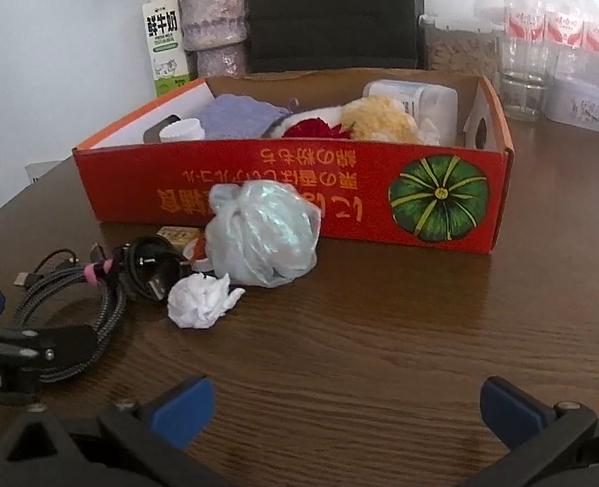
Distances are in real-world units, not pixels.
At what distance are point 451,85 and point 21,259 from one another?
18.00 inches

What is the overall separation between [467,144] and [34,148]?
127.5 cm

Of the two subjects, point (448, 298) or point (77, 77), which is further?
point (77, 77)

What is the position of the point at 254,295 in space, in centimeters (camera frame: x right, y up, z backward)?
(-2.7, -2.9, -23.5)

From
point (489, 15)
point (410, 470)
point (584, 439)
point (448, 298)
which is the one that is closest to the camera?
point (584, 439)

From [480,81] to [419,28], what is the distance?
0.189 m

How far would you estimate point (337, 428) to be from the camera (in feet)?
0.518

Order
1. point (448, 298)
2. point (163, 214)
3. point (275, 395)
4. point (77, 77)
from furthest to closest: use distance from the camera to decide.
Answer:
point (77, 77)
point (163, 214)
point (448, 298)
point (275, 395)

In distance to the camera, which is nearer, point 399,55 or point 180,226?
point 180,226

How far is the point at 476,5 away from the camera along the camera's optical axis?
1.734 ft

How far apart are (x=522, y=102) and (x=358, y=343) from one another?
43.9cm

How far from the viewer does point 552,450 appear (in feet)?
0.194

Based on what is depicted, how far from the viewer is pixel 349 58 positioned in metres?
0.552

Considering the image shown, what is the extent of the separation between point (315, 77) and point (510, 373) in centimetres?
37.1

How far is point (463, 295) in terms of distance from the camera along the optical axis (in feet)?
0.700

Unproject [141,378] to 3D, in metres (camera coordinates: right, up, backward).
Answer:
(-0.083, -0.067, -0.193)

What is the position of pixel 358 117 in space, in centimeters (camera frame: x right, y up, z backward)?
(4.4, 10.0, -31.0)

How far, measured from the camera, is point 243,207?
216 millimetres

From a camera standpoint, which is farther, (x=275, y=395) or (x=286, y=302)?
(x=286, y=302)

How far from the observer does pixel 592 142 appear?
401 millimetres

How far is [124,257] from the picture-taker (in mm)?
242

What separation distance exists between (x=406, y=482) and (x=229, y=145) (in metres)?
0.209

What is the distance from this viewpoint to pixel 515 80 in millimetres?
458
